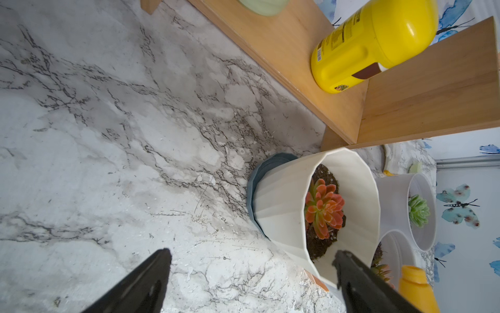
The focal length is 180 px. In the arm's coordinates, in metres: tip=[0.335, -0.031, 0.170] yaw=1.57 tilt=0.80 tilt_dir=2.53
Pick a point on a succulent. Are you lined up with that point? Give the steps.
Succulent: pixel (323, 212)
Spot straight below the gripper: (190, 218)
Gap right in the picture: about 0.120 m
Gap up in the picture: about 0.011 m
Picture right, in the arm's axes = (cos(yaw), sin(yaw)) = (cos(1.57), sin(1.57)) = (0.001, 1.000)
Picture up, in the arm's axes = (-sin(yaw), cos(yaw)) = (-1.000, 0.001)
Move = gap right * picture right + gap up * picture up = 0.120 * (0.001, 1.000) + 0.011 * (-1.000, 0.001) = (-0.011, 0.120) m
Target = tip + move = (0.335, -0.031) + (-0.011, 0.120) = (0.324, 0.089) m
Length of the move = sqrt((-0.011)^2 + 0.120^2) = 0.121 m
Lined up (within 0.02 m)? 0.121 >= 0.02, so no
